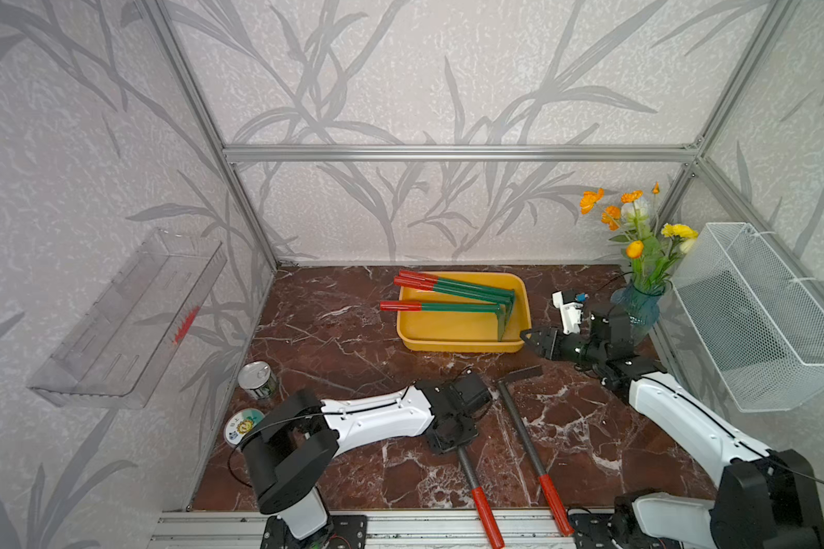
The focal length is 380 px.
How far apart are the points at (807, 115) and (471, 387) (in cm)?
79.9
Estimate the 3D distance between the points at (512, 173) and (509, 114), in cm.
16.4
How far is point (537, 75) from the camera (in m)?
0.848
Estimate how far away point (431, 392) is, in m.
0.621
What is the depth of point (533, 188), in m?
1.077
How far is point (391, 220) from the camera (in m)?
1.153
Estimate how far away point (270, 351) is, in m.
1.029
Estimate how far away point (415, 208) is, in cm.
112.2
